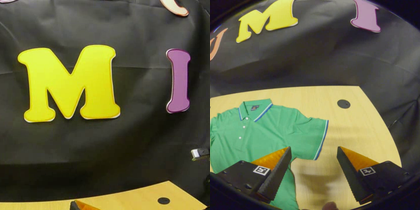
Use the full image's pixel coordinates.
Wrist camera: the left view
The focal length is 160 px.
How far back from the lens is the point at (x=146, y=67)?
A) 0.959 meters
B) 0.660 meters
B)
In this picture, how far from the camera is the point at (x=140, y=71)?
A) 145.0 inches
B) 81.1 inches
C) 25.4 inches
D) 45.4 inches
C)
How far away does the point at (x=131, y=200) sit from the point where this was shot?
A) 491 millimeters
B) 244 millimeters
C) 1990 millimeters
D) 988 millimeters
A)
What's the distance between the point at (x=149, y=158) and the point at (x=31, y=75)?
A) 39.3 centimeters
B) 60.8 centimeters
B)
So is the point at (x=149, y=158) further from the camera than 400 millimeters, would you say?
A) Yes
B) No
A)
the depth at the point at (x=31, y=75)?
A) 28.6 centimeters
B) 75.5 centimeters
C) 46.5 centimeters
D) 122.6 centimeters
C)
